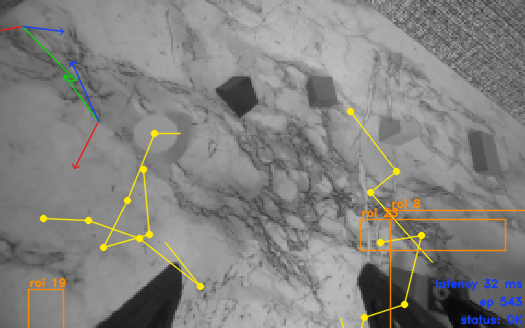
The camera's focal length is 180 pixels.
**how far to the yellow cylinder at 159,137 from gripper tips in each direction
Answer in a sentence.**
Head 84 millimetres left, 45 millimetres up and 75 millimetres forward.

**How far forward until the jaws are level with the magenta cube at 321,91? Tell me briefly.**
Roughly 167 millimetres.

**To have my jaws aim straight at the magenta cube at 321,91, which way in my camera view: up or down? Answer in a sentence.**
Camera frame says up.

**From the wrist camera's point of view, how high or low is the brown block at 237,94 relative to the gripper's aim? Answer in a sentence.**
It's 67 millimetres up.

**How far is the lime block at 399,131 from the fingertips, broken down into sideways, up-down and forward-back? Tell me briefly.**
About 153 millimetres right, 28 millimetres up and 146 millimetres forward.

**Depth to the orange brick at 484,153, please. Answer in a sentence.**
The camera is 268 millimetres from the orange brick at 484,153.

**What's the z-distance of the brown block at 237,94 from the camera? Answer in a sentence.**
It's 185 millimetres away.

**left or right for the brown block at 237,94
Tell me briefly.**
My answer: left.

